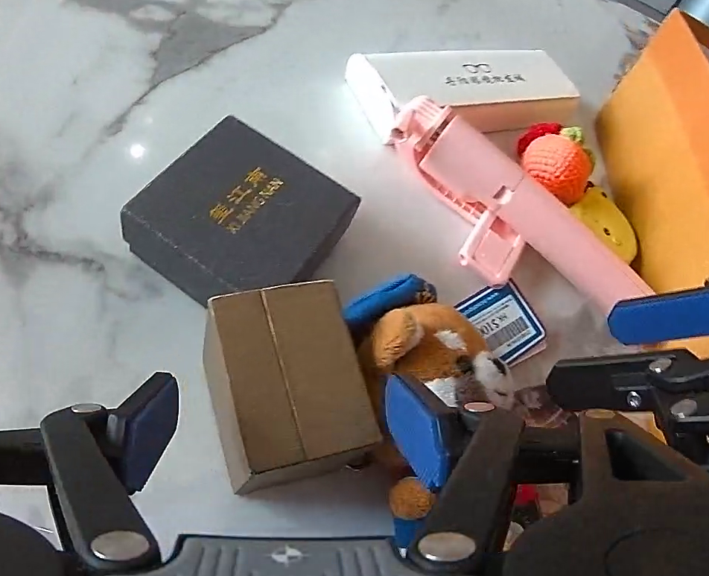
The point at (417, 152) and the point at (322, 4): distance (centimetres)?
16.4

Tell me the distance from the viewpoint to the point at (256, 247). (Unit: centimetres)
21.5

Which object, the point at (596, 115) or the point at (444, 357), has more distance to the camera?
point at (596, 115)

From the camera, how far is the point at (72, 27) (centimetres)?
28.9

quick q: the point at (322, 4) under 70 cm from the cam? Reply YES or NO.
YES

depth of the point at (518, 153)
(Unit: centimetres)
33.0

